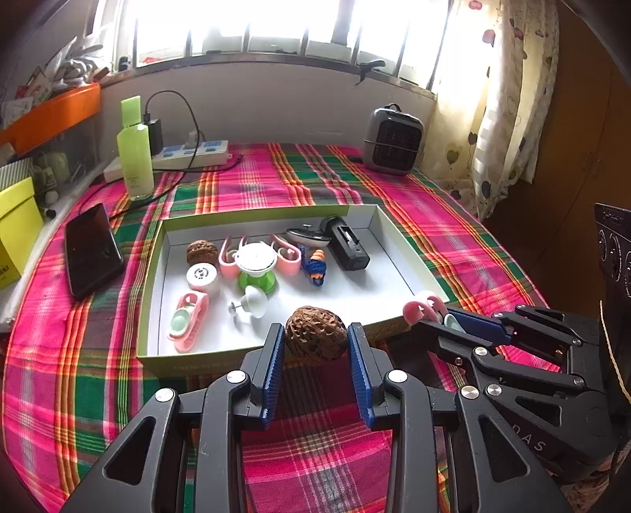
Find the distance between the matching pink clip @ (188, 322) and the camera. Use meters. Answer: 0.151
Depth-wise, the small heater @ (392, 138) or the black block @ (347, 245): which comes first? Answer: black block
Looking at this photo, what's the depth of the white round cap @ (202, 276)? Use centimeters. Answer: 18.5
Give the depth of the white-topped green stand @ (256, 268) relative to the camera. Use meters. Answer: 0.183
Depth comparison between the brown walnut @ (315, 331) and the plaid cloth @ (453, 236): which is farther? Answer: plaid cloth
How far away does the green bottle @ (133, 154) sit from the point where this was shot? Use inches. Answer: 9.3
